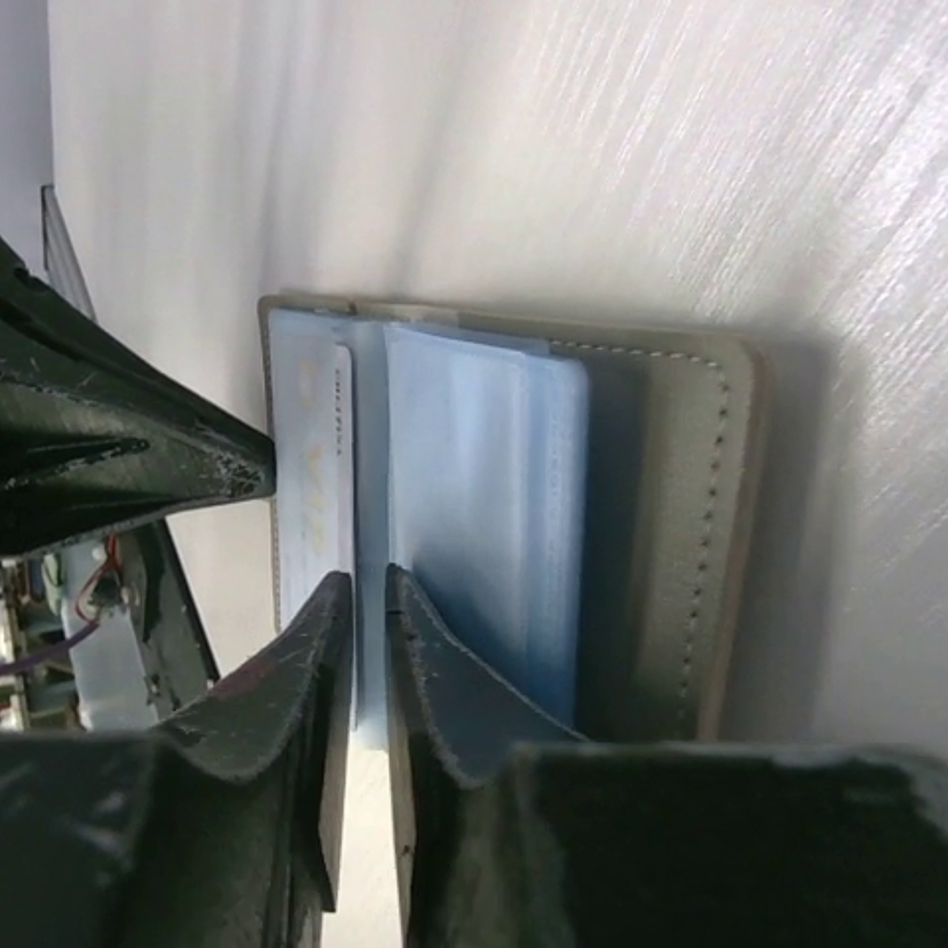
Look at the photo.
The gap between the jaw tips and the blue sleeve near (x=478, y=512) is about 3.9 centimeters.
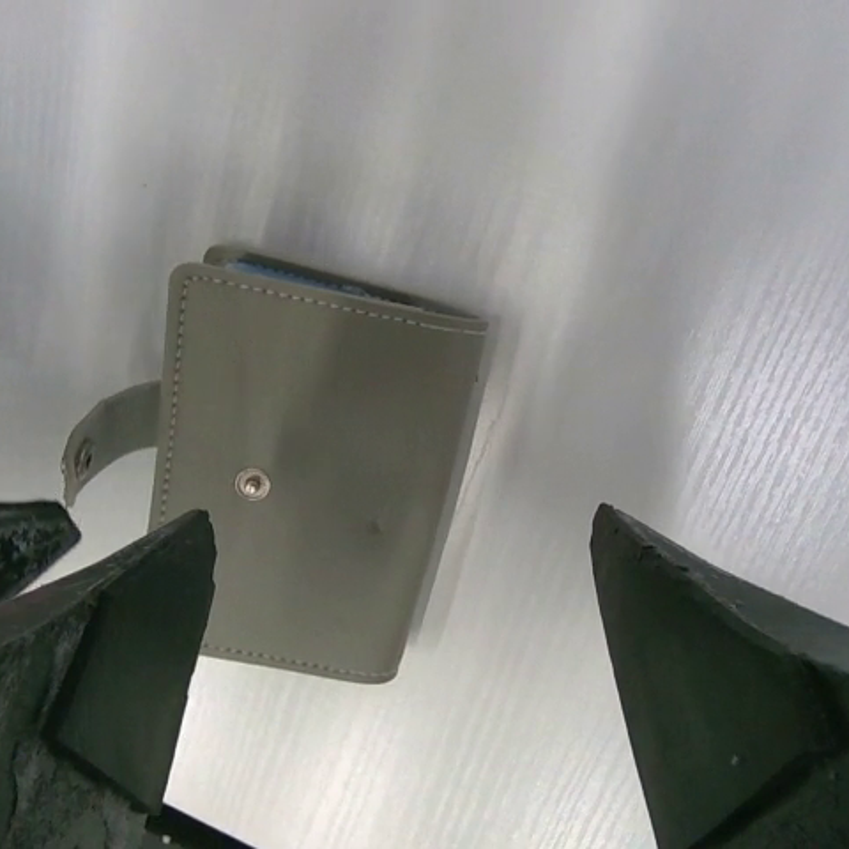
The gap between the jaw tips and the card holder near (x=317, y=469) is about 3.8 centimeters.
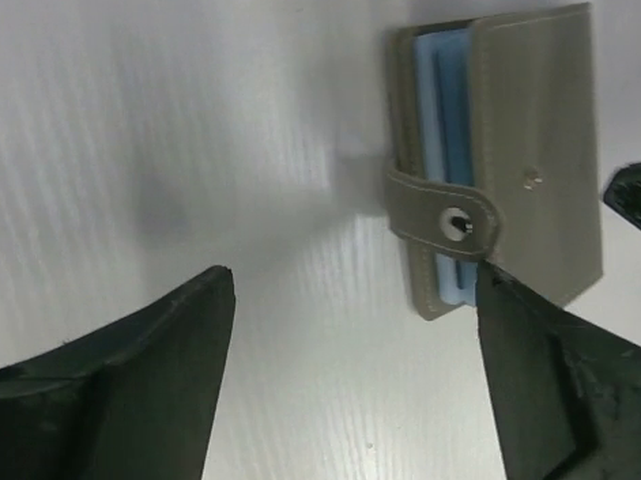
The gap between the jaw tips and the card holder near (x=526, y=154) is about 7.2 centimeters.
